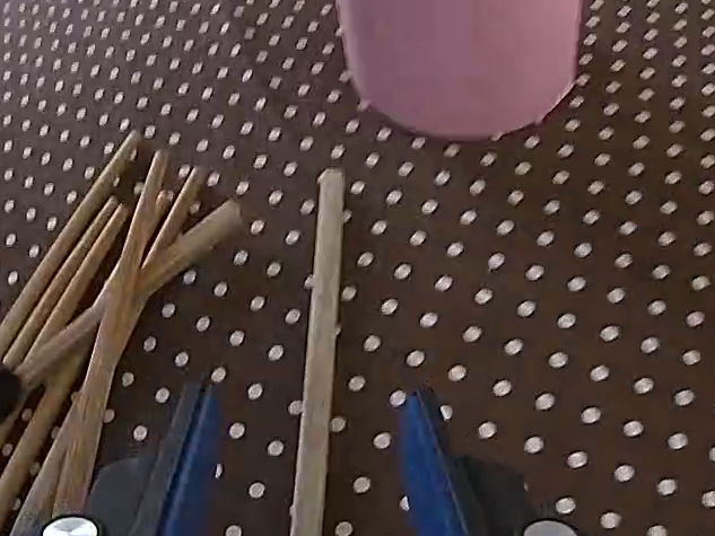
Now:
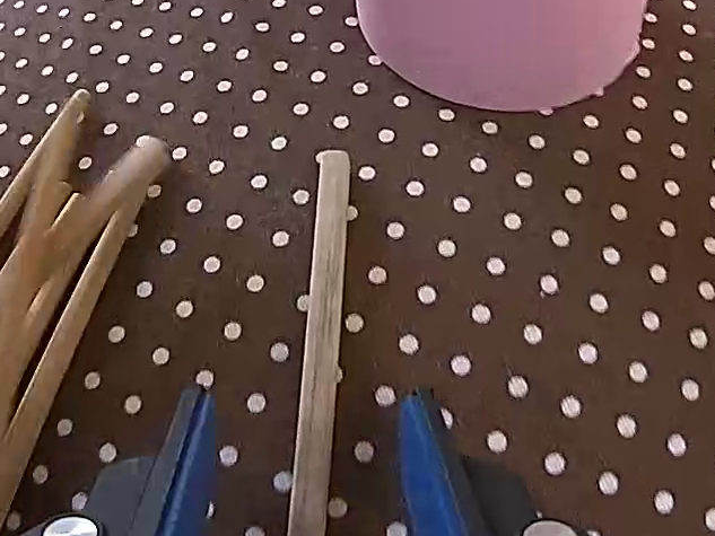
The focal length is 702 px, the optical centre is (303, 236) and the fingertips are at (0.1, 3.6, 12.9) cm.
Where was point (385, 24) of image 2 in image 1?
[370, 79]
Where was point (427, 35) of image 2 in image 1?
[403, 85]
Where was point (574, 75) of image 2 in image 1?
[516, 110]
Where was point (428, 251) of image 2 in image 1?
[407, 249]
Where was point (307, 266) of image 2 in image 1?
[311, 260]
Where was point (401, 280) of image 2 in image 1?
[387, 273]
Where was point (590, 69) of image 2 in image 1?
[528, 105]
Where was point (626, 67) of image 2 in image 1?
[563, 102]
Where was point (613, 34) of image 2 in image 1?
[546, 75]
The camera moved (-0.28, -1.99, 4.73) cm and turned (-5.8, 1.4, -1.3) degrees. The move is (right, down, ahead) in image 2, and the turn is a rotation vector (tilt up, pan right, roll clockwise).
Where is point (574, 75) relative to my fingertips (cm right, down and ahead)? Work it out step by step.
Match in image 1: (516, 110)
Lens distortion: too large to triangulate
Depth by eye ≈ 15.2 cm
Right of the camera ≈ 6.3 cm
Down from the camera ≈ -3.8 cm
Offset = (right, down, depth) - fingertips = (6.3, -3.8, 15.2) - (0.1, 3.6, 12.9) = (6.2, -7.4, 2.3) cm
Would closing now pinch that exact spot? no
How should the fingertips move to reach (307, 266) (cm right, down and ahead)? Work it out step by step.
Match in image 1: (311, 260)
Lens distortion: small
Without the rotation = (311, 260) rotated by (5.8, -1.4, 1.3) degrees = (294, 189)
Parallax in y = 189 - 266 = -77 px
Pixels from centre = 189 - 236 = -47 px
Depth = (focal length · move down - pixels from centre · move ahead) / parallax = (702 · (-1.99) - (-47) · 4.73) / (-77) = (-1396.98 - (-222.31)) / (-77) = -1174.67 / (-77) = 15.3 cm
Right of the camera = (x - centre x) · depth / focal length = (307 - 303) · 15.3 / 702 = 0.1 cm
Down from the camera = (y - centre y) · depth / focal length = (266 - 236) · 15.3 / 702 = 0.7 cm
Offset = (right, down, depth) - fingertips = (0.1, 0.7, 15.3) - (0.1, 3.6, 12.9) = (0.0, -2.9, 2.4) cm
Would closing now pinch that exact spot? no
